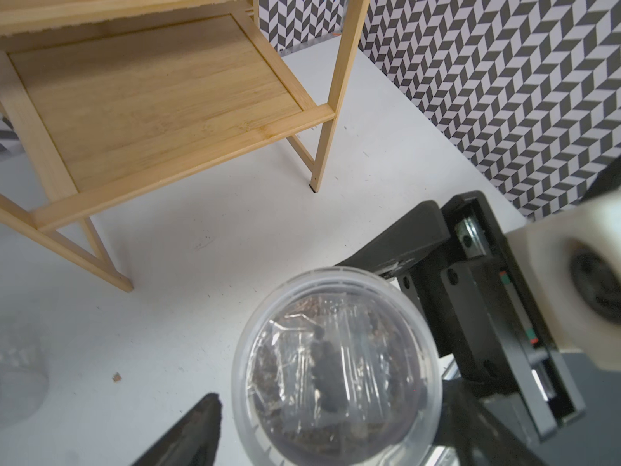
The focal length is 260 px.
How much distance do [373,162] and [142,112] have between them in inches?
16.81

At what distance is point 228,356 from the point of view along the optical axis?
1.226 ft

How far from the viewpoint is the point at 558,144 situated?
514 mm

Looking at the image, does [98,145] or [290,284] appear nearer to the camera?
[290,284]

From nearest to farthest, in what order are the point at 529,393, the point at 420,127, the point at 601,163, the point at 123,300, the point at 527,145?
1. the point at 529,393
2. the point at 123,300
3. the point at 601,163
4. the point at 527,145
5. the point at 420,127

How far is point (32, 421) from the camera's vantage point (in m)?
0.311

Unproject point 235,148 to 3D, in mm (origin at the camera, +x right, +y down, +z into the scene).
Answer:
(-84, -89, 308)

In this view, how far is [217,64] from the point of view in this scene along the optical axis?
0.358 meters

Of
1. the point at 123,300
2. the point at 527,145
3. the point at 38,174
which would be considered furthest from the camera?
the point at 527,145

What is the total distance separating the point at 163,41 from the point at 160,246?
26.2 centimetres

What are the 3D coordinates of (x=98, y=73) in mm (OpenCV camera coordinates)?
(-239, -167, 319)

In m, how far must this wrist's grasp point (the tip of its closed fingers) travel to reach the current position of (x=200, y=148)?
0.282

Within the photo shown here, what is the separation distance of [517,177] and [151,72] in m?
0.721

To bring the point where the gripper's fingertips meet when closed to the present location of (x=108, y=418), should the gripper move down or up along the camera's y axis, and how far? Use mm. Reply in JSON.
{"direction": "down", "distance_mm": 160}

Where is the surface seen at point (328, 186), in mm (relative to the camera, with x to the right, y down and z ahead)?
(39, -85, 528)

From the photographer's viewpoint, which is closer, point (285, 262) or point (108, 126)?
point (108, 126)

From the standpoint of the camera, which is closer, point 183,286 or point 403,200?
point 183,286

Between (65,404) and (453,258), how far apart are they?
0.459 m

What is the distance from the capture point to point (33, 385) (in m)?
0.322

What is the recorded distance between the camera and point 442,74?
2.035 ft

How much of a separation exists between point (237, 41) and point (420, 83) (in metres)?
0.484

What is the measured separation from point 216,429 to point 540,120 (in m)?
0.712

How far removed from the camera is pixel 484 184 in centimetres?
62.3

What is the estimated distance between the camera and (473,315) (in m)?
0.108

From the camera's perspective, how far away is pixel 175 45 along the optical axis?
362 mm

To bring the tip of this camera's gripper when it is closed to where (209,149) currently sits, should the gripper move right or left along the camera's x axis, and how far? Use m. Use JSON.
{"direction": "left", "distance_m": 0.116}

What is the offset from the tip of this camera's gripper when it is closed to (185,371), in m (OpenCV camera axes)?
(-0.176, 0.123, 0.266)
